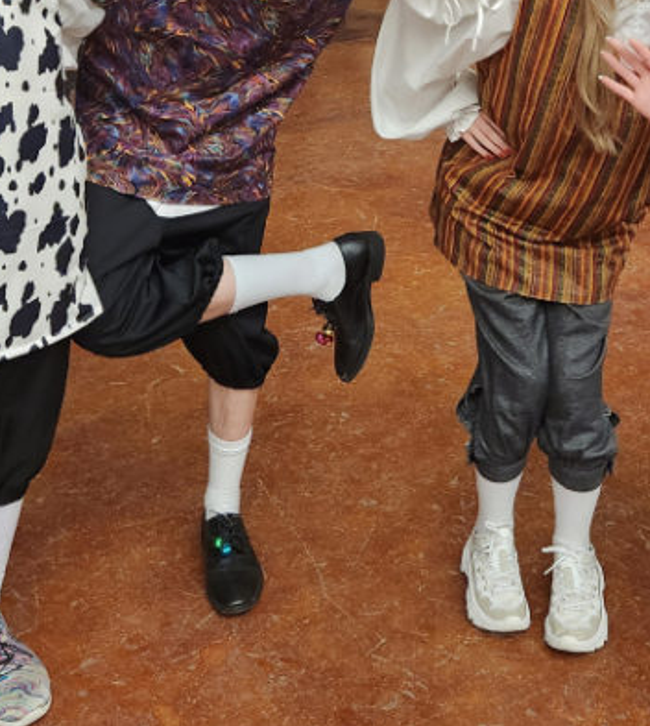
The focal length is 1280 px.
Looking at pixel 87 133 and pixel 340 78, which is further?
pixel 340 78

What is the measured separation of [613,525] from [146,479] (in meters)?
1.00

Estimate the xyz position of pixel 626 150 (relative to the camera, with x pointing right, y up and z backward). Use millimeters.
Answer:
(478, 335, -1984)

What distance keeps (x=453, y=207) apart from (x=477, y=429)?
0.40 m

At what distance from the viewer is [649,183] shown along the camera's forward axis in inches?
81.5

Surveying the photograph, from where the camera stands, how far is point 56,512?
2721 millimetres

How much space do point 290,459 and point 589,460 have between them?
877 millimetres

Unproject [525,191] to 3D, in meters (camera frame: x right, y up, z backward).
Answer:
(0.33, 0.28, -2.06)

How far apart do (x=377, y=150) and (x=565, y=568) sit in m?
3.21

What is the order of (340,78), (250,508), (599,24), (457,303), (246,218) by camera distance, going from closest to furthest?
(599,24)
(246,218)
(250,508)
(457,303)
(340,78)

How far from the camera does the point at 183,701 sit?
2156 millimetres

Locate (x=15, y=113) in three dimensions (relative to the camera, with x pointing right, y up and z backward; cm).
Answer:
(-42, 34, -177)

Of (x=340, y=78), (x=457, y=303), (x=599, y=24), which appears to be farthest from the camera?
(x=340, y=78)

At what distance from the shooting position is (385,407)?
3.14 m

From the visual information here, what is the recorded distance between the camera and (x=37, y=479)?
112 inches

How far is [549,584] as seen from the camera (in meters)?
2.45

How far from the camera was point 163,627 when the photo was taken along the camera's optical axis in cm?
235

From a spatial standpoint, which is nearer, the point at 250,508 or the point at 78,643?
the point at 78,643

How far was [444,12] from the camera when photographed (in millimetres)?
1911

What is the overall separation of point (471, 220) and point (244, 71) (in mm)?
451

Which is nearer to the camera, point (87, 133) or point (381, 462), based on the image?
point (87, 133)

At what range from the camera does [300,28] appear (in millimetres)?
2068

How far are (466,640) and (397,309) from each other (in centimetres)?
155
